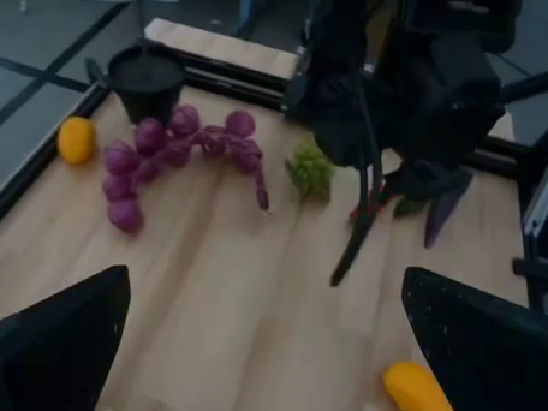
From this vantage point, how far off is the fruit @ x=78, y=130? Maybe 0.589 meters.
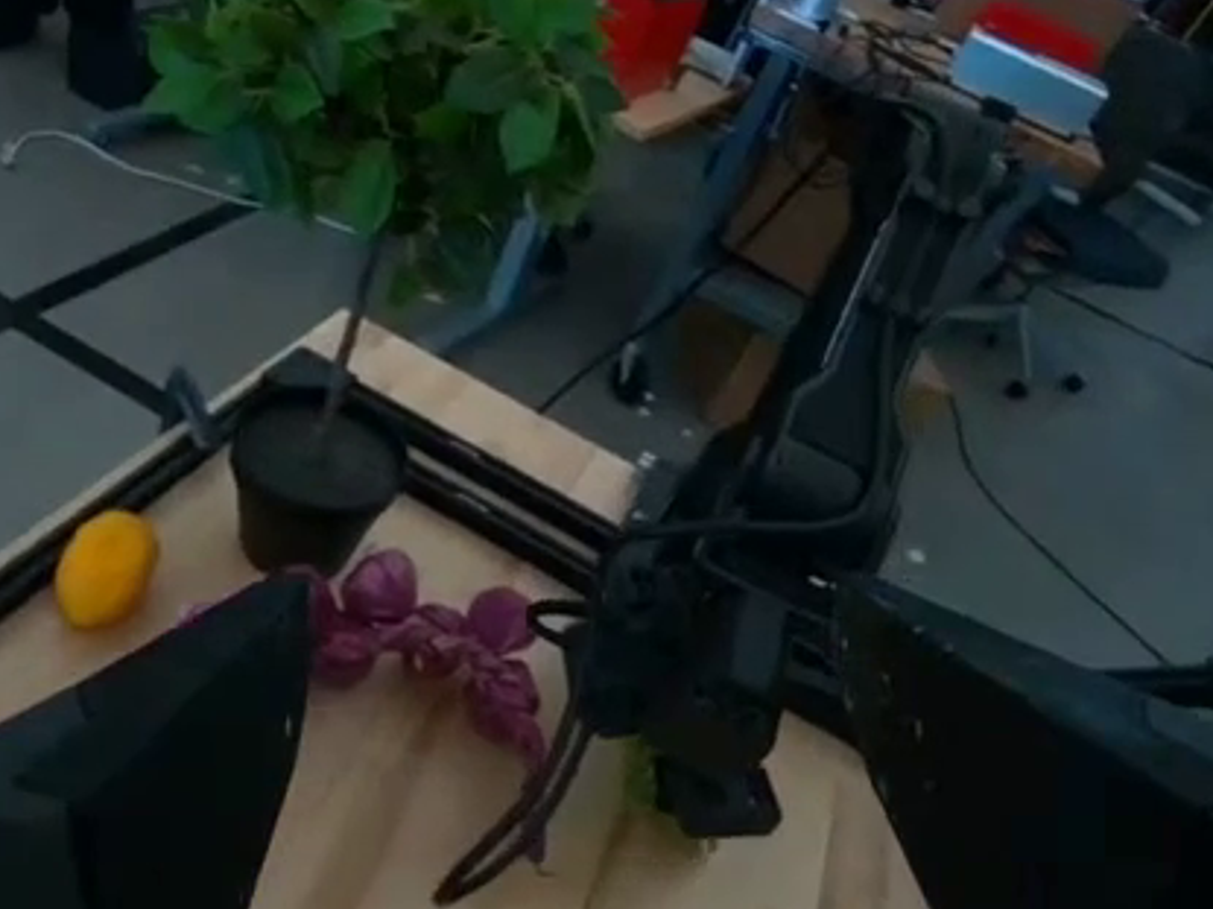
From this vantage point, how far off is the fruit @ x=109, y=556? Maybe 0.580 meters.
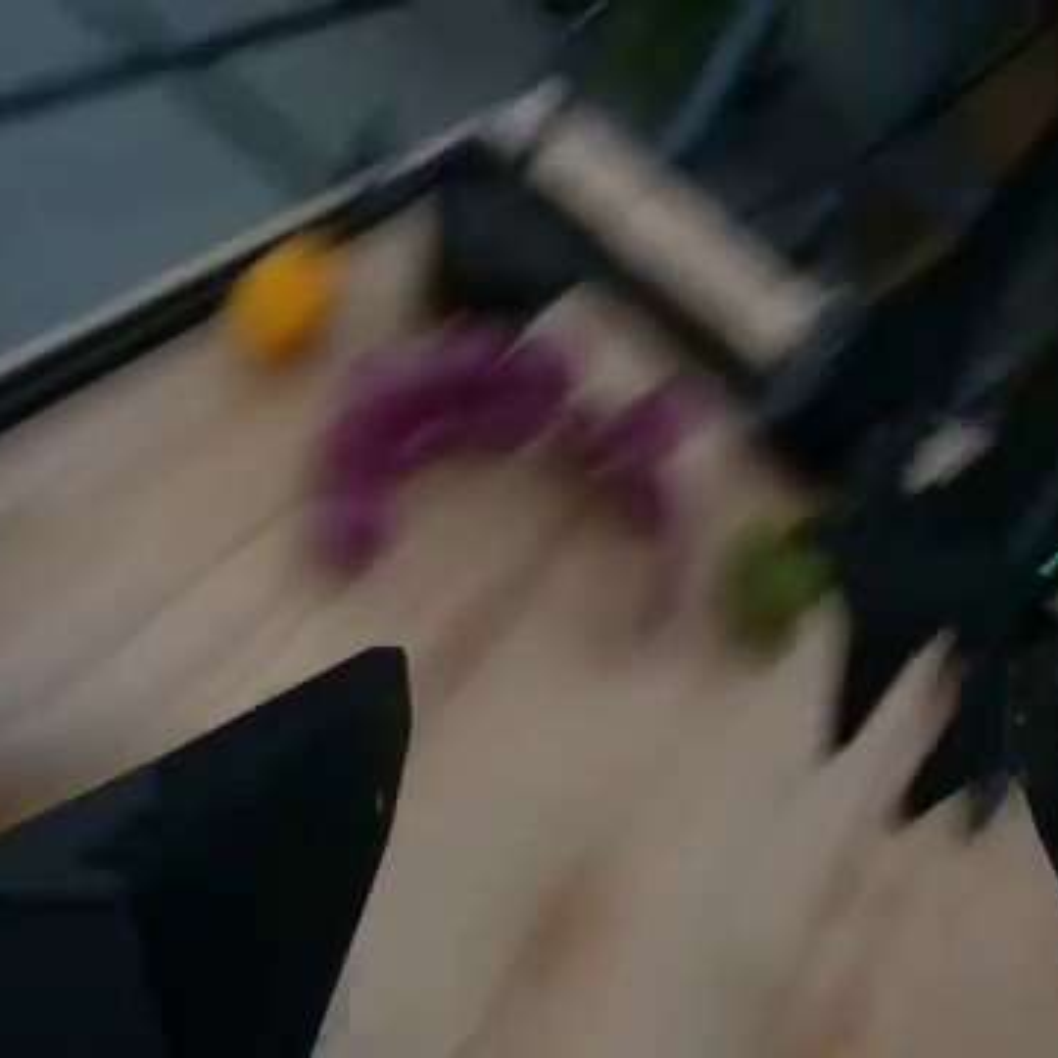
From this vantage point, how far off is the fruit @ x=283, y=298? Maybe 0.583 meters.
